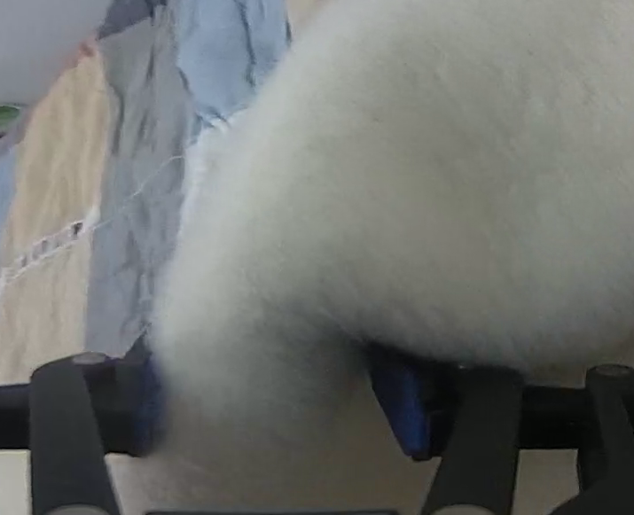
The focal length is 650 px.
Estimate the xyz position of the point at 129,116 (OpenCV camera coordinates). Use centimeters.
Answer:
(-18.9, -14.1, 63.7)

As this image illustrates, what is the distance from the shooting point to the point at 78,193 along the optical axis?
669 mm

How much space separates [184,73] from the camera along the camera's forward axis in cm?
57.8

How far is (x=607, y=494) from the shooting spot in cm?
6.2

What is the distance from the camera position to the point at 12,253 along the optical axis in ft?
2.378

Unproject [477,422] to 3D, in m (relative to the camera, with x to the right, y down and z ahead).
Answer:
(0.021, 0.021, 0.081)

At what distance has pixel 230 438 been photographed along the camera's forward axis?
0.100 meters

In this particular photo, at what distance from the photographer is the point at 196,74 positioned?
560 mm

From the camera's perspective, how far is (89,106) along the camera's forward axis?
71.4cm

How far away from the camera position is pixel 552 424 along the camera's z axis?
0.086m

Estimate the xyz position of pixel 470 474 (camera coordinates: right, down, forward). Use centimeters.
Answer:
(1.7, 2.5, 7.0)

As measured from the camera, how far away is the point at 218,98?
1.687 feet
